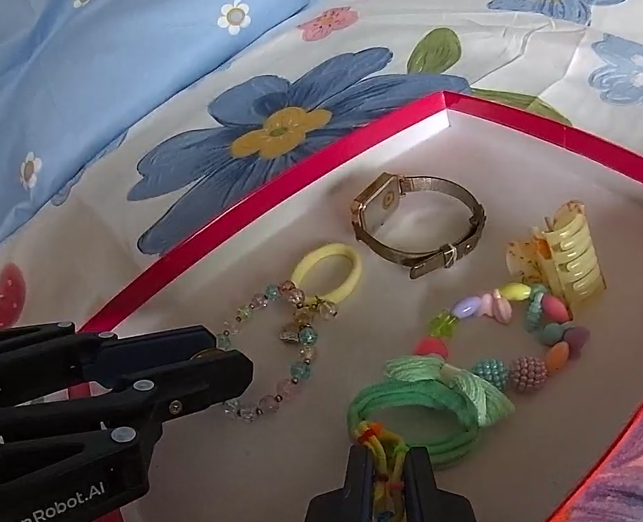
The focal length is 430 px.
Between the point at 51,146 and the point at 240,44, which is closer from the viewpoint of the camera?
the point at 51,146

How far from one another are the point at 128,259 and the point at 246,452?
18.5 centimetres

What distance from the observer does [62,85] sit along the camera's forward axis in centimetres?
44.6

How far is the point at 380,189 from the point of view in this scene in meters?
0.213

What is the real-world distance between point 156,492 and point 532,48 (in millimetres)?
409

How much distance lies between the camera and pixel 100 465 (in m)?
0.086

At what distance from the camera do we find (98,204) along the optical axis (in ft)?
1.205

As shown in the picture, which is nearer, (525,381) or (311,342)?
(525,381)

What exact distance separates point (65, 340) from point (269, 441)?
0.095m

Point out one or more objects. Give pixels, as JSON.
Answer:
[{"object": "green hair tie", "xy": [432, 421]}, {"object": "blue pillow", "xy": [94, 12]}, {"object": "small multicolour hair tie", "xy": [385, 462]}]

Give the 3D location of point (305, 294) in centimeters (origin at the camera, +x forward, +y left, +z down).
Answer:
(20.4, 0.8, 1.6)

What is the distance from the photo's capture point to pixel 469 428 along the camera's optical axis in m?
0.122

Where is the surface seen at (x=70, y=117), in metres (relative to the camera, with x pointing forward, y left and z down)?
(0.445, 0.313, -0.193)

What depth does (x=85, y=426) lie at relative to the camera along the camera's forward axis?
0.103 meters

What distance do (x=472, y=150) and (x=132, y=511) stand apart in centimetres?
26.6

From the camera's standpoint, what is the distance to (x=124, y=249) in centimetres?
29.3

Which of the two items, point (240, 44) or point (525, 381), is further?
point (240, 44)

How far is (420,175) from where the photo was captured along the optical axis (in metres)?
0.246
